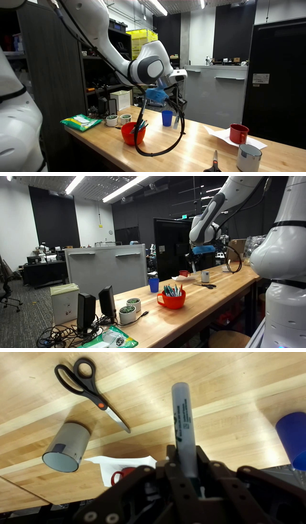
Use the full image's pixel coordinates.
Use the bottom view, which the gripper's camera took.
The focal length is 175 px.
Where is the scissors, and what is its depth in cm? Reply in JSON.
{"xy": [92, 395], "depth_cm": 33.9}
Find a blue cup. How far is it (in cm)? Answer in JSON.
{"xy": [291, 435], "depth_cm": 33.6}
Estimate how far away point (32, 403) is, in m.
0.377
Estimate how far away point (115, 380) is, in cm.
32.9
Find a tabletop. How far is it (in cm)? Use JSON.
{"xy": [148, 366], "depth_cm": 30.6}
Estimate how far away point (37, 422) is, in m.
0.417
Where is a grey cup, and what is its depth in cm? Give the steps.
Location: (71, 439)
Edges: (55, 469), (83, 426)
Size in the image = sqrt((83 - 55)**2 + (469 - 426)**2) = 51 px
Actual size ~ 11.3 cm
Depth = focal length * actual size / size in the image = 175 * 11.3 / 51 = 38.8 cm
